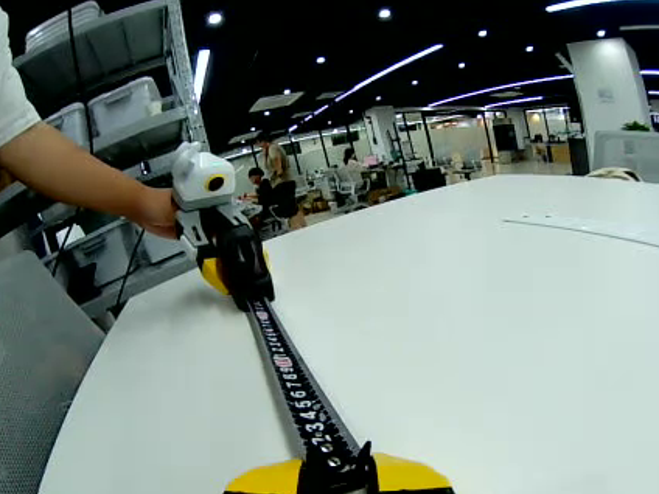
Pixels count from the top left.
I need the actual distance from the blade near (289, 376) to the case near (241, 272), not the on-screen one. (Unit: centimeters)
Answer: 17.8cm.
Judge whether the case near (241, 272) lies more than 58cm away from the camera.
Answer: Nope.
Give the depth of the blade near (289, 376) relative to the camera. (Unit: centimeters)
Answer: 17.7cm.
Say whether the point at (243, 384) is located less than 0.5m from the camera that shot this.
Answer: Yep.
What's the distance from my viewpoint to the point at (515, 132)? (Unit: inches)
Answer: 210.6in.
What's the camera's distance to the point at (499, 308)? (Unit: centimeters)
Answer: 20.9cm.
